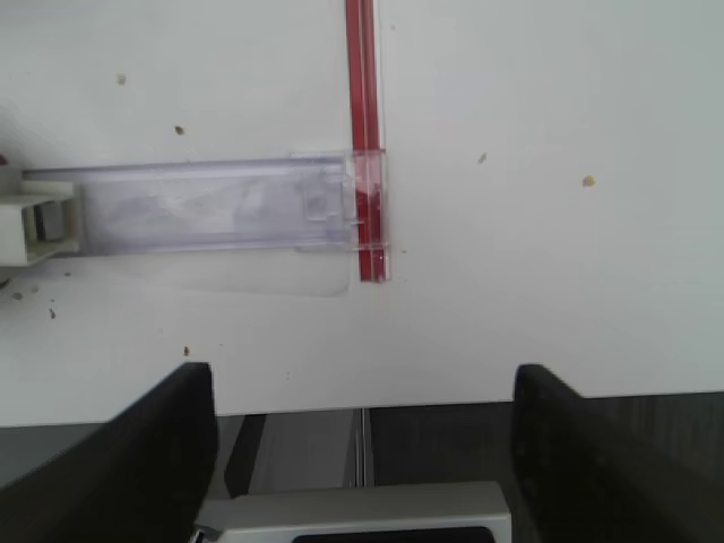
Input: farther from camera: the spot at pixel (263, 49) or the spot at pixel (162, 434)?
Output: spot at pixel (263, 49)
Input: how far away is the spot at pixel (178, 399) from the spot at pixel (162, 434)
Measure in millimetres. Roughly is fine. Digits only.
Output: 8
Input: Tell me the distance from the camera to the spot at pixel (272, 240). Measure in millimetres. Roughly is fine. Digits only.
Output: 217
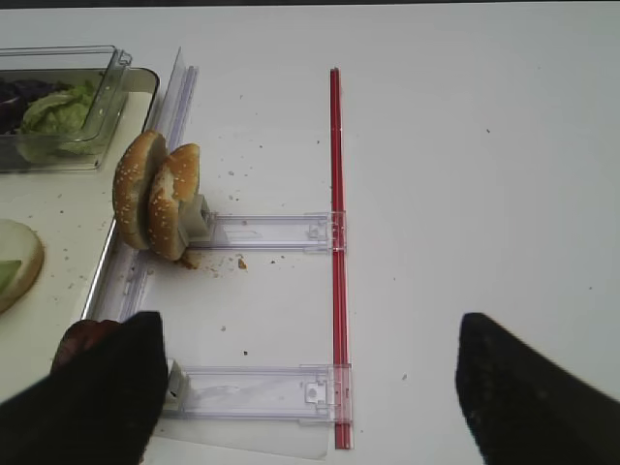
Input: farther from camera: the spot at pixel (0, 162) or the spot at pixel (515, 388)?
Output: spot at pixel (0, 162)
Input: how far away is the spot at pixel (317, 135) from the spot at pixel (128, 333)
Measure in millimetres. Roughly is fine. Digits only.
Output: 398
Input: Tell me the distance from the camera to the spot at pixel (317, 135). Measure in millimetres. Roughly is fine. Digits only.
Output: 483
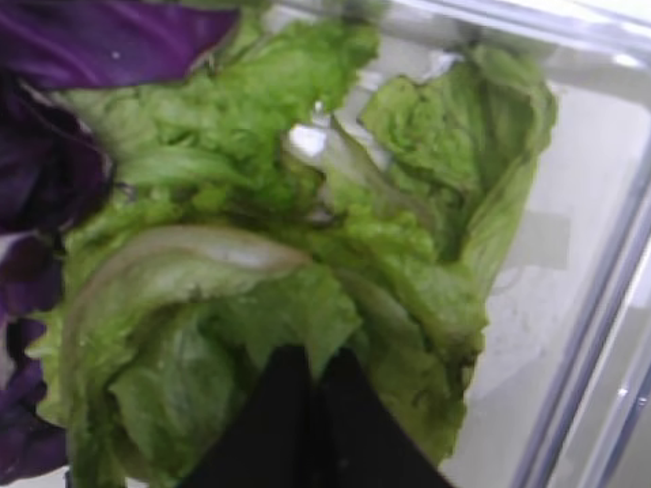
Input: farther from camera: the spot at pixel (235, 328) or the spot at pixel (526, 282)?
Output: spot at pixel (526, 282)
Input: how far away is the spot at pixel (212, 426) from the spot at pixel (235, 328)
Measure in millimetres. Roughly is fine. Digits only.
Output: 17
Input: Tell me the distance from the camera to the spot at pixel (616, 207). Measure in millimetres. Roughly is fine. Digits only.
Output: 143
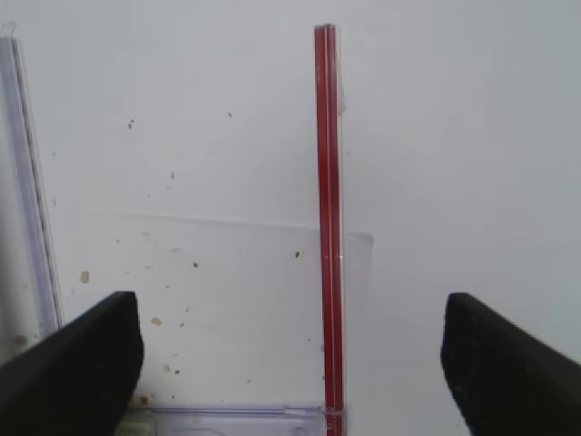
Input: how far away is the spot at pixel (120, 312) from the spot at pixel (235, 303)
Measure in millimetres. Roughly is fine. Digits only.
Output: 151
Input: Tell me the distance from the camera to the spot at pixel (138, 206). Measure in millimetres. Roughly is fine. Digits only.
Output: 245
